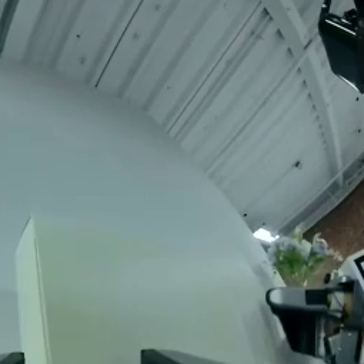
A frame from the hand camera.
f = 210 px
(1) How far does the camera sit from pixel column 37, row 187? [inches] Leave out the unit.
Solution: 11.4
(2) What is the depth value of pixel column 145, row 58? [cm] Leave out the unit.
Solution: 146.0
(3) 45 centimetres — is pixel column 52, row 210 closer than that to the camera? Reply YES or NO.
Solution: YES
